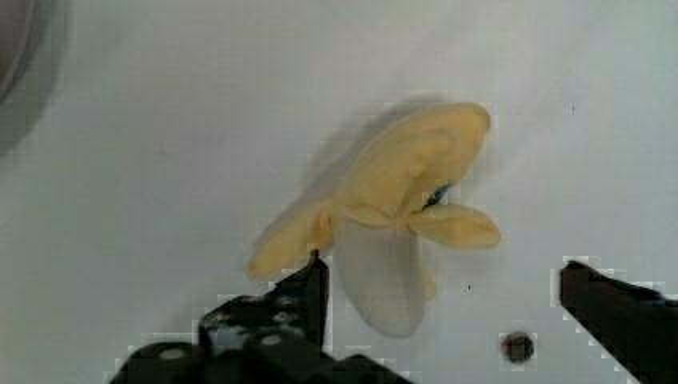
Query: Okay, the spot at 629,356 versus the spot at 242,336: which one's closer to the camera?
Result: The spot at 242,336.
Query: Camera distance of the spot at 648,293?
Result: Approx. 137 mm.
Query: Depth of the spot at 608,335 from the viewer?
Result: Approx. 144 mm.
